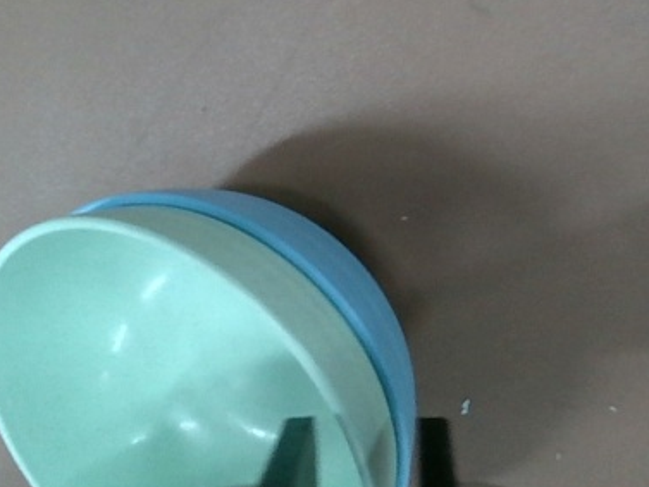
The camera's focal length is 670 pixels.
The distance from the camera to the spot at x=519, y=448 comes out to 22 centimeters.
The spot at x=276, y=455 has a depth from the camera of 15 centimeters.
The blue bowl at x=346, y=271 appears at a camera distance of 17 centimeters.
The range from the camera to the spot at x=381, y=453 is 16 centimeters.
The spot at x=35, y=456 lies at roughly 21 centimeters from the camera.
The distance from the camera to the spot at x=76, y=389 comes out to 22 centimeters.
The Euclidean distance from the spot at x=381, y=453 to the spot at x=519, y=448 measures 9 centimeters.
The distance separating the spot at x=407, y=117 and the blue bowl at x=346, y=271 is roughly 6 centimeters.
